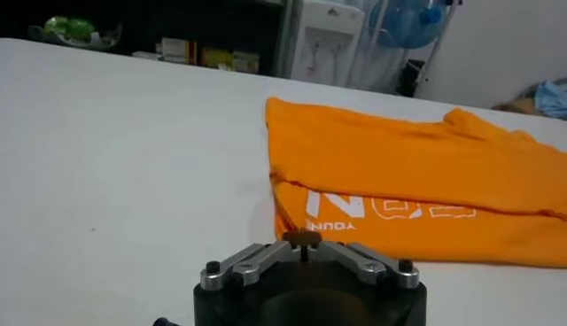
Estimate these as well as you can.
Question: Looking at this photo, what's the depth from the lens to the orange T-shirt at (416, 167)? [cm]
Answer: 37.3 cm

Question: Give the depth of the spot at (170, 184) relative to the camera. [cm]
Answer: 27.5 cm

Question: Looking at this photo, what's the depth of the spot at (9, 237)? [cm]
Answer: 20.1 cm

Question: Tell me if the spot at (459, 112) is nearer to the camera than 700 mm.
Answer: yes

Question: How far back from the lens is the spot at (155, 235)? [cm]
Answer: 22.4 cm

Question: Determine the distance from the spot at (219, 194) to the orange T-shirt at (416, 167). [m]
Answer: 0.252 m

